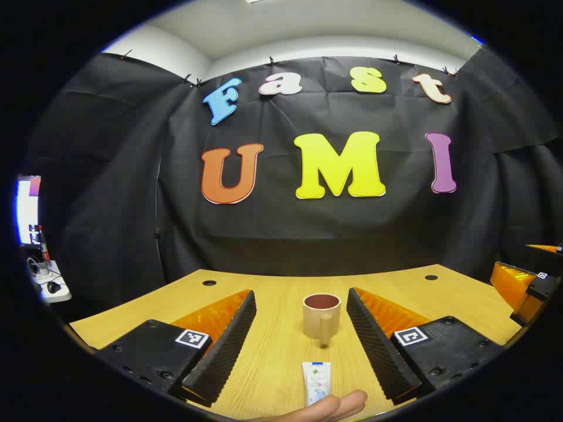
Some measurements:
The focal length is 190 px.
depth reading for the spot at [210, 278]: 63.7 centimetres.
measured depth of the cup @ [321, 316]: 26.8 centimetres.
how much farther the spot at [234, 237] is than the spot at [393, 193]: 10.5 centimetres.
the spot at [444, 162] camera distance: 54.3 centimetres.
